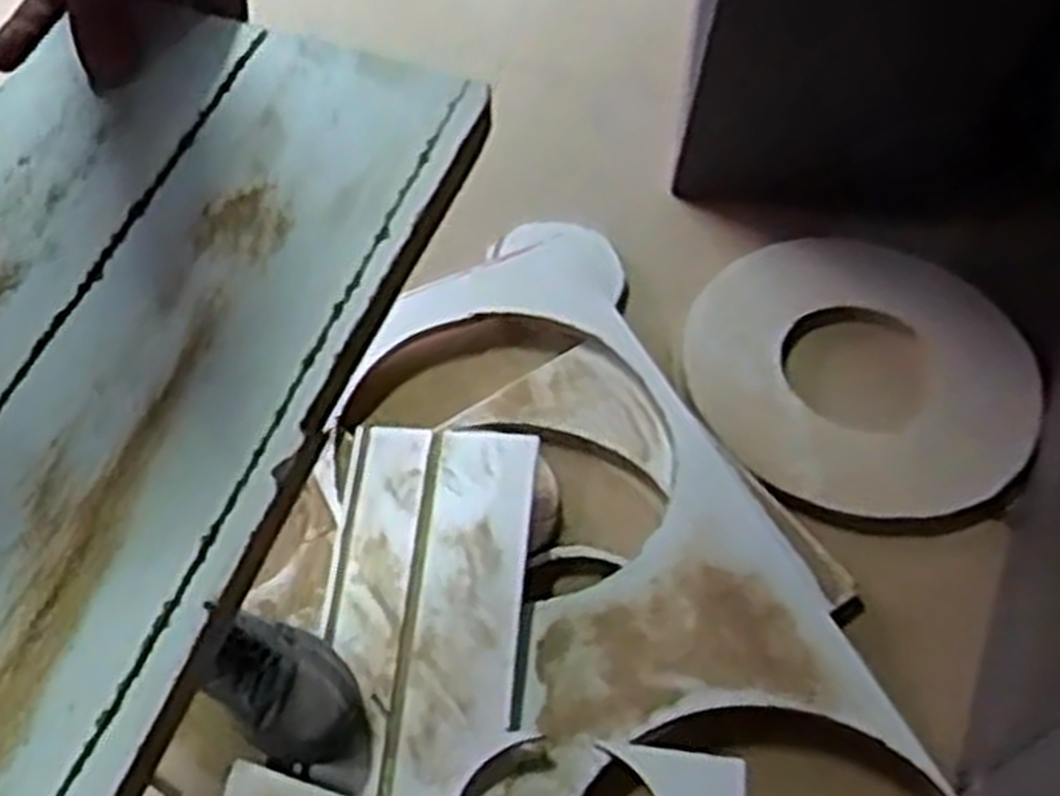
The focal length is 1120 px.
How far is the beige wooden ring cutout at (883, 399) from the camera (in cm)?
126.6
